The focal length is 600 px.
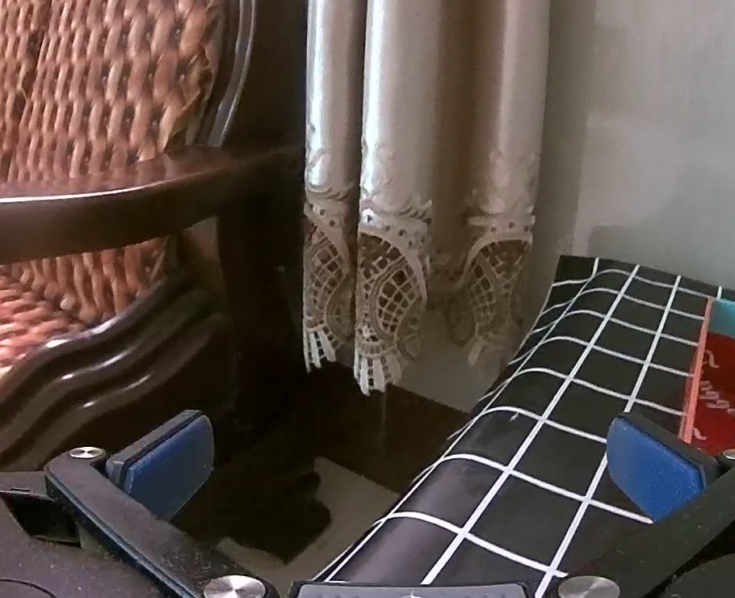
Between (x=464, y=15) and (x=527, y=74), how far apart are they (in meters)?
0.080

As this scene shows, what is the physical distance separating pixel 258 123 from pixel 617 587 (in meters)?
0.577

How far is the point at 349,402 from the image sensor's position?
29.12 inches

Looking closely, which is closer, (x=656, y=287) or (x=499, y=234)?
(x=656, y=287)

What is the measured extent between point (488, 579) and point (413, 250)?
0.333m

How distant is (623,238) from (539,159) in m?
0.112

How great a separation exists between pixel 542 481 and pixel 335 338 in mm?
325

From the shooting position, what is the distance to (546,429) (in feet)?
0.947

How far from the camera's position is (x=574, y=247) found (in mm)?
566

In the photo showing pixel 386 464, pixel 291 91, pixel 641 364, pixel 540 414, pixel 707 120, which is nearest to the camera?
pixel 540 414

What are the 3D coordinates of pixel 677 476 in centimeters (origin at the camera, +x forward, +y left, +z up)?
(9.8, -5.6, -3.3)

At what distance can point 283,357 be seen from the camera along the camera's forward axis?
66.5cm

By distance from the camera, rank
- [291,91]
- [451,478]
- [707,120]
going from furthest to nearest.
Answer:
[291,91]
[707,120]
[451,478]

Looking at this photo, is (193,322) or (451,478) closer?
(451,478)

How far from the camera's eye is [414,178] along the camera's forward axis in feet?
1.597

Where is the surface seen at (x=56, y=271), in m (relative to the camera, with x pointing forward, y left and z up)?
(0.758, 0.431, 0.034)

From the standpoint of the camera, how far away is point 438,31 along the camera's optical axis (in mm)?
459

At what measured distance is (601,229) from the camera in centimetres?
54.4

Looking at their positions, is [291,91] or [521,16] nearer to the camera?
[521,16]

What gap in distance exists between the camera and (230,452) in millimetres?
661

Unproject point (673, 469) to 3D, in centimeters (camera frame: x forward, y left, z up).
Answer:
(10.0, -5.6, -3.3)

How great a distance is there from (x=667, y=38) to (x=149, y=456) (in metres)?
0.527

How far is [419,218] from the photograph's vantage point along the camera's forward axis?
0.500 m
